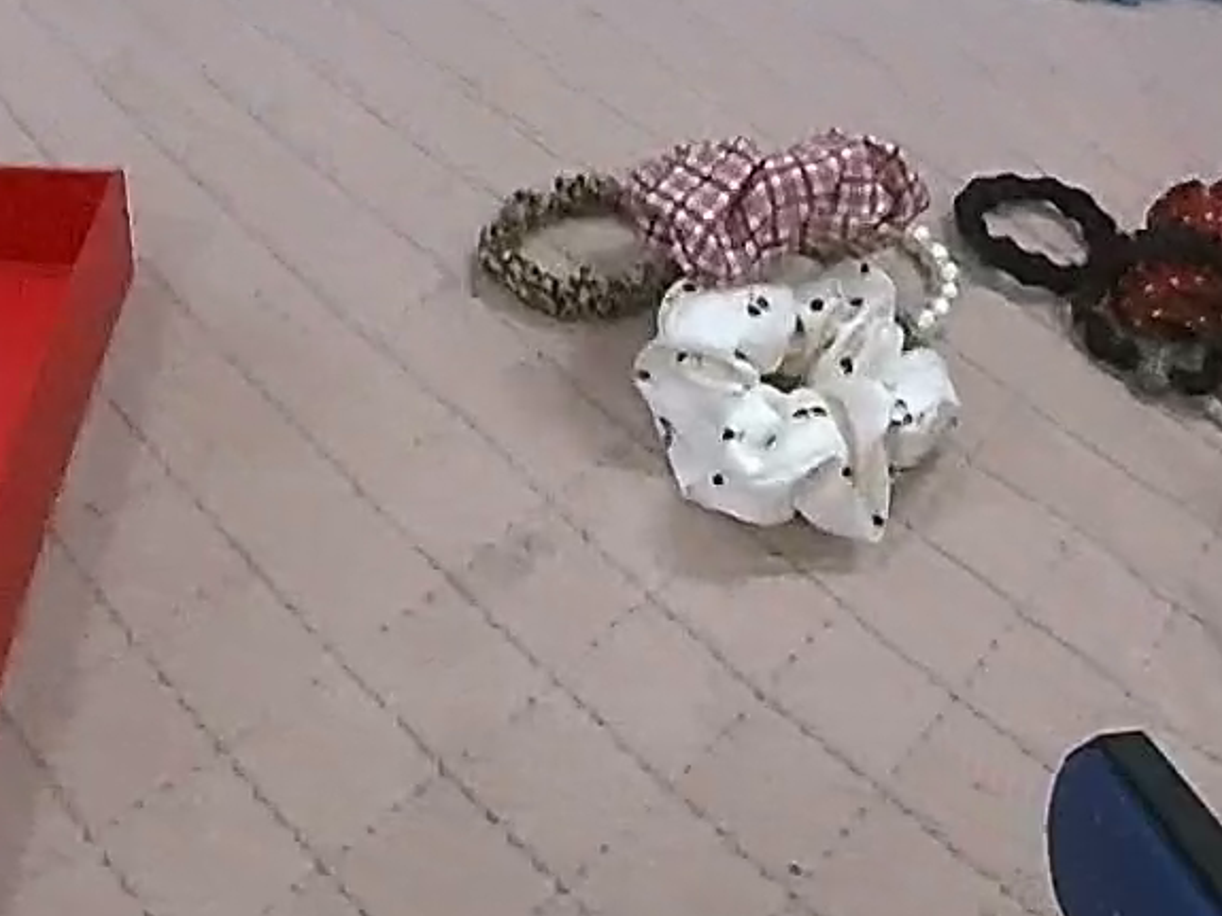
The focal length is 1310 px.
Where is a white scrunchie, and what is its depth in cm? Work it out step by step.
Pixel: (789, 389)
Edges: (660, 432), (950, 379)
Apparent size = √((950 - 660)² + (432 - 379)²) = 295 px
Real size ≈ 7.2 cm
Distance = focal length · real size / apparent size = 1310 · 7.2 / 295 = 32.0 cm
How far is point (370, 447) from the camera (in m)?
0.32
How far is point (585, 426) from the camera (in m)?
0.33
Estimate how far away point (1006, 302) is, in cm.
38.3
